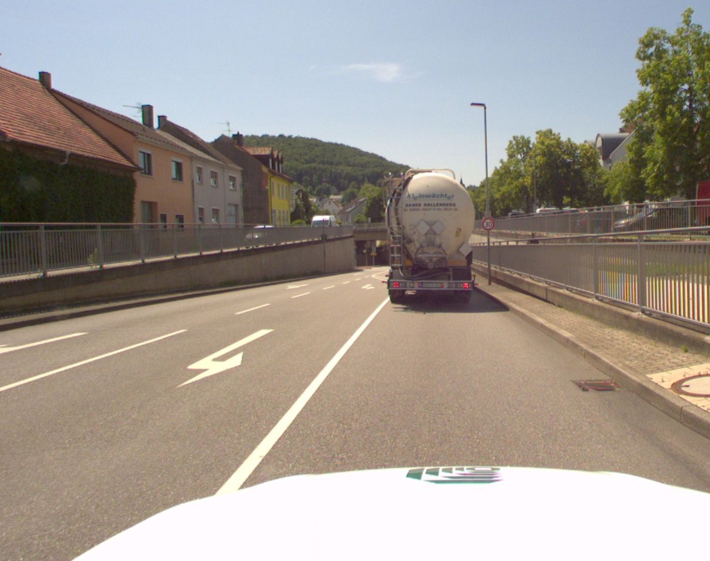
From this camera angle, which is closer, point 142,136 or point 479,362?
point 479,362

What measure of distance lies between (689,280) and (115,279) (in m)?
16.3

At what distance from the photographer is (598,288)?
10740mm

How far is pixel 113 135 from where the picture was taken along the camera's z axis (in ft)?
113

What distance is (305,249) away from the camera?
150 feet

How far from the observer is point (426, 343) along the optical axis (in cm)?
953

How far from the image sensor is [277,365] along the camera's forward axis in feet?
26.5

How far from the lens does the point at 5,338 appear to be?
38.0ft

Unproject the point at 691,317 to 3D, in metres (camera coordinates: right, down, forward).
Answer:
(4.28, 0.48, 6.76)

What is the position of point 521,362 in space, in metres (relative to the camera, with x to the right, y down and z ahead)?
(2.28, 1.09, 7.61)

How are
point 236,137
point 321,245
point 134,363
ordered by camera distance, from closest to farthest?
point 134,363, point 321,245, point 236,137

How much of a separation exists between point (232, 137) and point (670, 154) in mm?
54855

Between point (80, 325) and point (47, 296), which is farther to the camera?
point (47, 296)

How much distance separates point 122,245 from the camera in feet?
63.8

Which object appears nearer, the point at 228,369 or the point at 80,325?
the point at 228,369

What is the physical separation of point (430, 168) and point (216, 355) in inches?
356

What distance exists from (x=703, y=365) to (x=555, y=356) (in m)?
2.33

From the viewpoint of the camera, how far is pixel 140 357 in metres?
8.99

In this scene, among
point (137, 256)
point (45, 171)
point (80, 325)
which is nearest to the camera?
point (80, 325)

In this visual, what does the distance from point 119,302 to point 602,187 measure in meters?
60.7

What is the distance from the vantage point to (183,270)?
23.5m

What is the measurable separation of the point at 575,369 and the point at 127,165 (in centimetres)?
3095

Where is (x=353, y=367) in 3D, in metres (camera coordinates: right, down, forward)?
(0.04, 1.11, 7.62)
